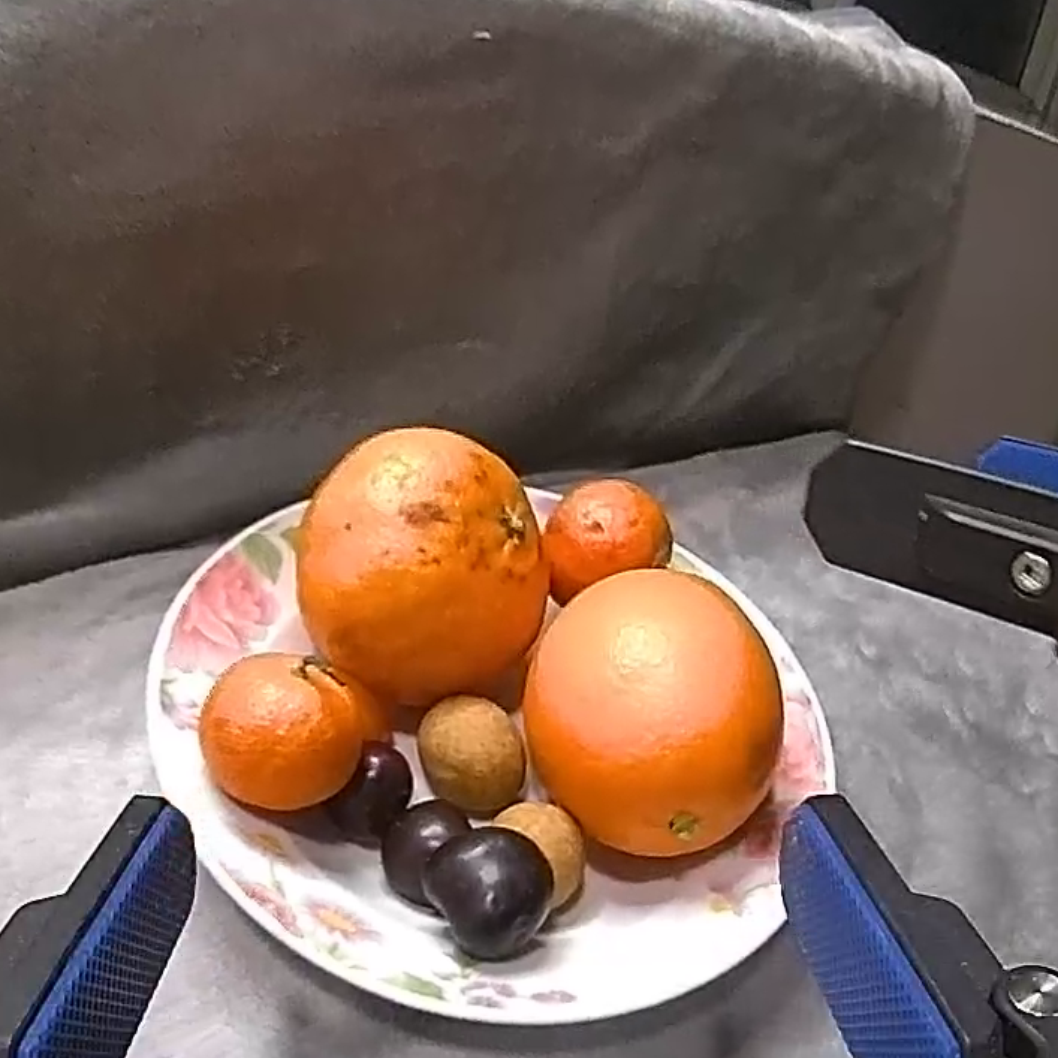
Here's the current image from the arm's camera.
Q1. If I'm looking through this camera, how far away is the dark purple fruit seen at (493,880)? Use centimeters. Reply in plain English.
A1. The camera is 18.0 cm from the dark purple fruit seen at (493,880).

Q2. the dark purple fruit seen at (493,880), width
Use centimeters. Reply in plain English.
A2. Looks like 2.4 cm.

